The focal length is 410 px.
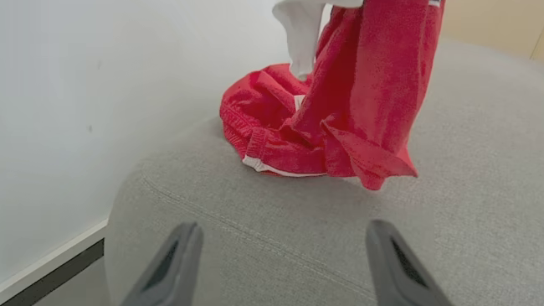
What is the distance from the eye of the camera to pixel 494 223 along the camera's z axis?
1.260 ft

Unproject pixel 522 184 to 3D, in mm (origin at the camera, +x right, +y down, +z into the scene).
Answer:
(282, 35, 451)

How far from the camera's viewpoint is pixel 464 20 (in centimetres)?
144.8

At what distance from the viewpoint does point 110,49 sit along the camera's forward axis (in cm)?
64.9

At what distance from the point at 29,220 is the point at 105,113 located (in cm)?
20.3

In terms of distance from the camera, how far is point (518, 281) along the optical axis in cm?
33.3

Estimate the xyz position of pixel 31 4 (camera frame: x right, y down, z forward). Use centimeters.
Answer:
(-29.6, -18.2, 52.1)

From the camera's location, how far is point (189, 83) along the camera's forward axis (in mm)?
846

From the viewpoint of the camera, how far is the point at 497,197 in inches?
16.49

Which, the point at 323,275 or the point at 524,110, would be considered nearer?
the point at 323,275

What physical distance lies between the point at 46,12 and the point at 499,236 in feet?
1.927

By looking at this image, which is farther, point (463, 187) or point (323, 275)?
point (463, 187)

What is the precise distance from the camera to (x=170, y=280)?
85 mm

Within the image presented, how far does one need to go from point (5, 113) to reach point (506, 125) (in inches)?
26.67

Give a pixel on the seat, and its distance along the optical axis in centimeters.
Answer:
(491, 235), 37.1 centimeters

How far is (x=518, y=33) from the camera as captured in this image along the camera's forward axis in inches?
55.33

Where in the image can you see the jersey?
[366,33]

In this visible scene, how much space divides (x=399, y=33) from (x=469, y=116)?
387 millimetres

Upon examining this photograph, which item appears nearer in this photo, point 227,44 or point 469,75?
point 469,75
